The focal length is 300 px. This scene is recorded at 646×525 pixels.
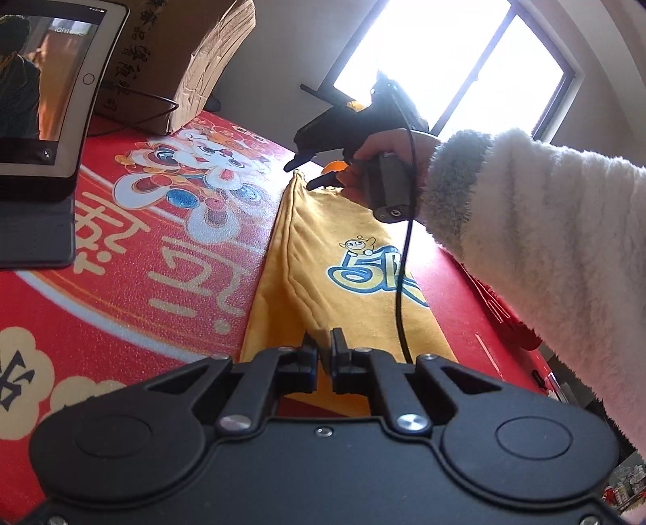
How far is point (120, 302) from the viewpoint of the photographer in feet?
0.47

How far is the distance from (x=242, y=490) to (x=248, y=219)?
0.30m

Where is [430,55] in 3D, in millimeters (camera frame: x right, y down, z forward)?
(619, -1199, 1360)

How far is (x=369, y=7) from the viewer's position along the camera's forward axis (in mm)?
1124

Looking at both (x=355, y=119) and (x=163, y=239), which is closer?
(x=163, y=239)

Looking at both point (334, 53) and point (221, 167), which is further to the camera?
point (334, 53)

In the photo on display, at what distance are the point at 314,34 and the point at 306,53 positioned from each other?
0.12 meters

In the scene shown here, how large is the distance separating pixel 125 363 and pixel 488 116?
211.6 cm

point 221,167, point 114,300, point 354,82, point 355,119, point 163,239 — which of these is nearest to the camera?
point 114,300

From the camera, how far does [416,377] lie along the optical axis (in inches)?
3.56

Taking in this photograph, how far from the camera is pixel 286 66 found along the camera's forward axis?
1240 millimetres

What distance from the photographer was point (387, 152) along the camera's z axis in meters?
0.28

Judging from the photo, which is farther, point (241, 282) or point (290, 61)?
point (290, 61)

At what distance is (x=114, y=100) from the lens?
12.08 inches

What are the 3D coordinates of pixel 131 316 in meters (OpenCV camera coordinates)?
(-0.107, 0.029, 0.142)

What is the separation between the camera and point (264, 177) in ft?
1.51

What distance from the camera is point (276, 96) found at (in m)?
1.31

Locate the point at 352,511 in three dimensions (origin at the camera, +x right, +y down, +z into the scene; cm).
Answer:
(0.5, 4.0, 3.6)

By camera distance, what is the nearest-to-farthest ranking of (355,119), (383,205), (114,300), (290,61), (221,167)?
(114,300), (383,205), (355,119), (221,167), (290,61)

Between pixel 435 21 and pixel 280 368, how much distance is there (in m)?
1.95

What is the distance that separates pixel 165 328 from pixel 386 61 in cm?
173.3

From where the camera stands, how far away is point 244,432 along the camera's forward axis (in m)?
0.06
